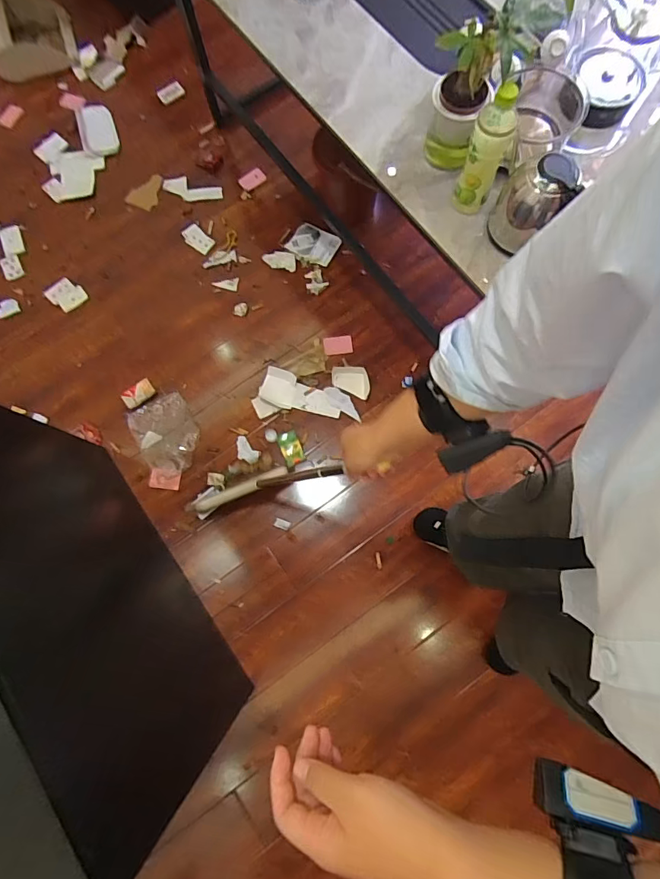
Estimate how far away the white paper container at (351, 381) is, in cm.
129.3
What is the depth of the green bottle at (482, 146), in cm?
74.5
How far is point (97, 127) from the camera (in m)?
1.490
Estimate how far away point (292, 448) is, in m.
1.247
